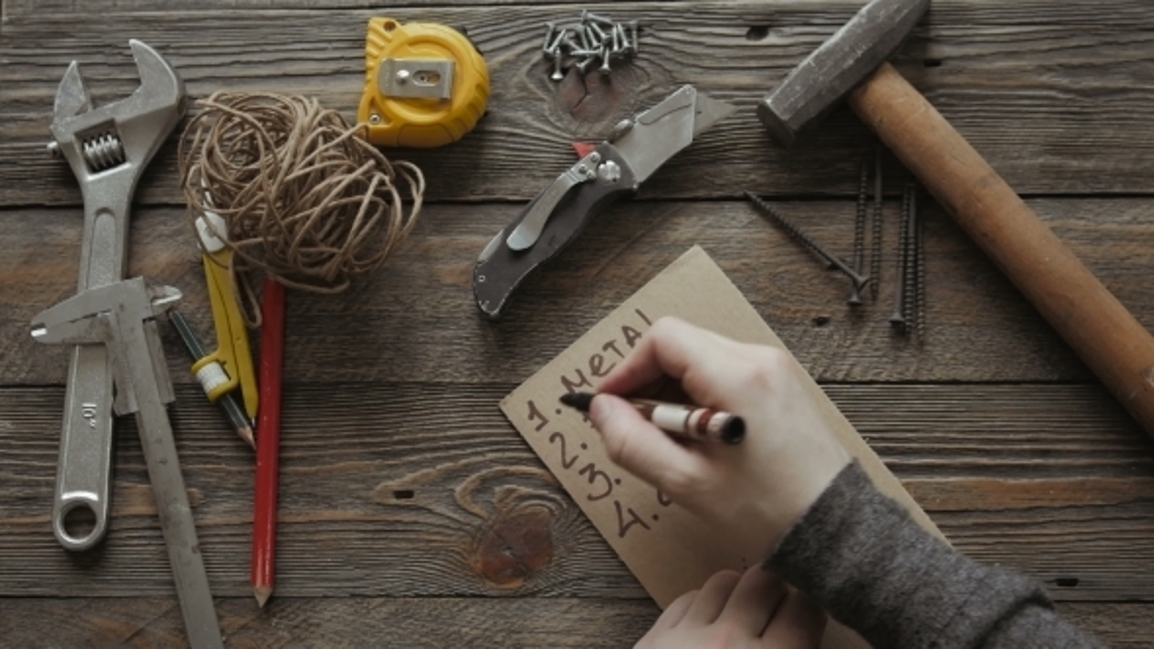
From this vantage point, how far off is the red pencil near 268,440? 786mm from the camera.
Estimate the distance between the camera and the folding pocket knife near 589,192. Looks like 790mm.
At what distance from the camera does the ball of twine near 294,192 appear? That's 743mm.
